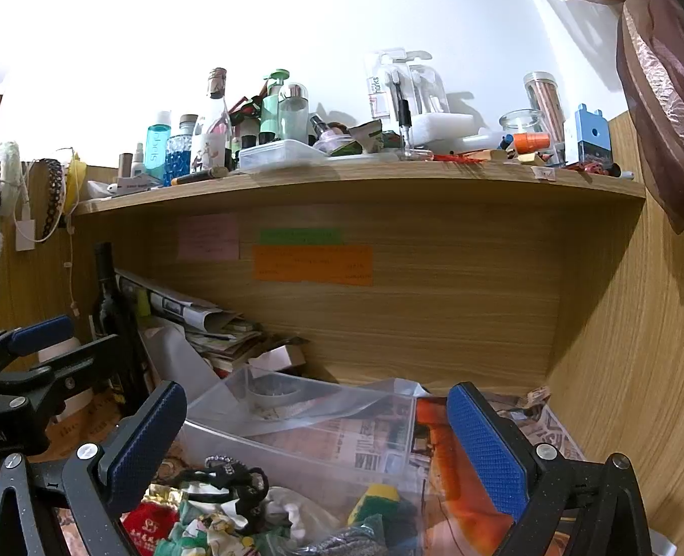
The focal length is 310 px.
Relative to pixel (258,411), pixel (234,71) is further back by 6.5 cm.
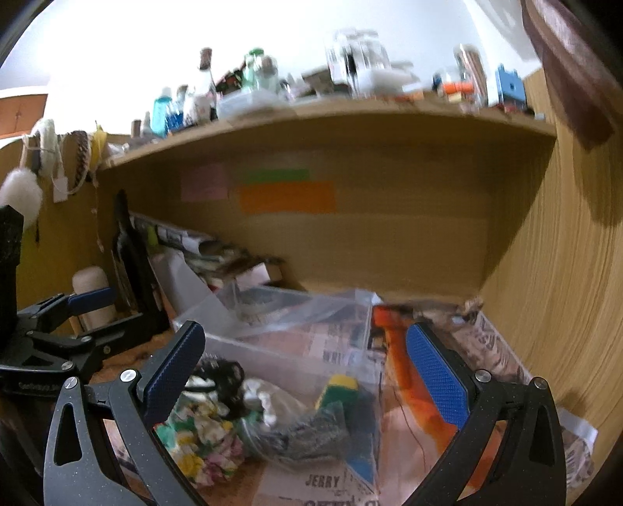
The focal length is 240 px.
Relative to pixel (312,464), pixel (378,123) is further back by 7.5 cm.
